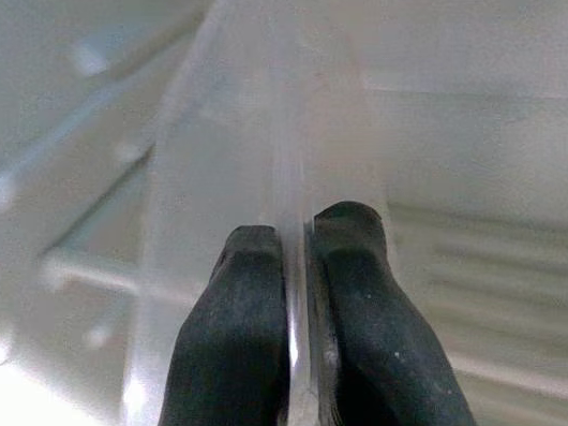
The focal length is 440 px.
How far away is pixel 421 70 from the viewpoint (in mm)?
317

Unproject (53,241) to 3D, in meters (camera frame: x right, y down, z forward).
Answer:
(-0.121, 0.015, 0.218)

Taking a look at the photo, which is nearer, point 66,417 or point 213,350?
point 213,350

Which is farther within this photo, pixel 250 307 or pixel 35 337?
pixel 35 337

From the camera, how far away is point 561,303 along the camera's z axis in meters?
0.339

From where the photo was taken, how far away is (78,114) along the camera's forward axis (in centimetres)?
22.3

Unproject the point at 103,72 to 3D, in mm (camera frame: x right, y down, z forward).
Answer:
(-101, -79, 234)

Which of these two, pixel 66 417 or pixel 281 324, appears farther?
pixel 66 417

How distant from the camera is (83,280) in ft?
0.786

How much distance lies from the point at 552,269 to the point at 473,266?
0.059m

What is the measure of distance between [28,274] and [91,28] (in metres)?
0.133

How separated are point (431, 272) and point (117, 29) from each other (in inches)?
11.72

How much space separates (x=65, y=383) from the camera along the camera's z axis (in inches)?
9.63

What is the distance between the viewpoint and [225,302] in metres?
0.064

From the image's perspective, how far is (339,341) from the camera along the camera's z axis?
6.2 centimetres

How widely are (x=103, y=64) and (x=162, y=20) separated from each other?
5.8 cm

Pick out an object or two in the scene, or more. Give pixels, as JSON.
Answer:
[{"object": "clear plastic panel", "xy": [260, 116]}]

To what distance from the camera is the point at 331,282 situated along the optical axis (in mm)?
69
